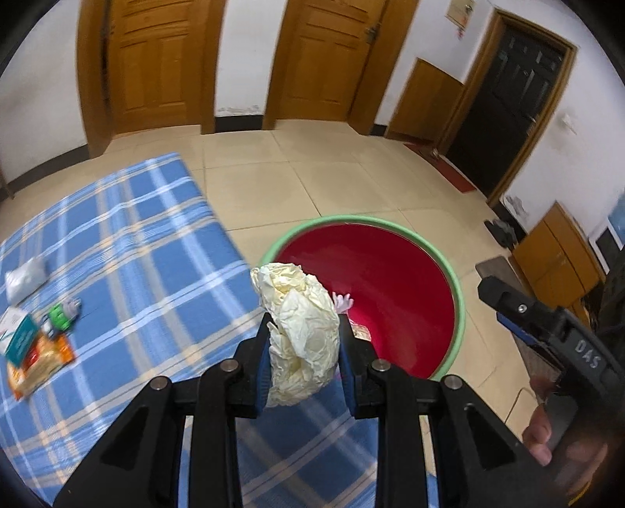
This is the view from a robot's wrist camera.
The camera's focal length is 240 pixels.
**Would point <338, 439> be more than 84 mm from the camera in this shot?
A. Yes
B. No**
A

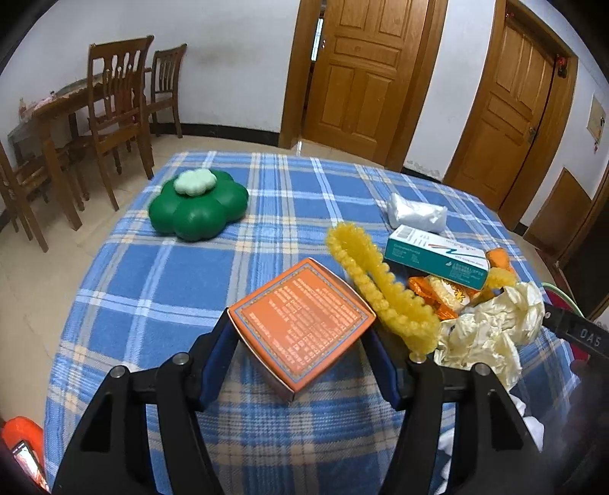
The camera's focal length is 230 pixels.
**Would point <459, 317> be more than 50 mm from the camera in this shot?
A. No
B. Yes**
B

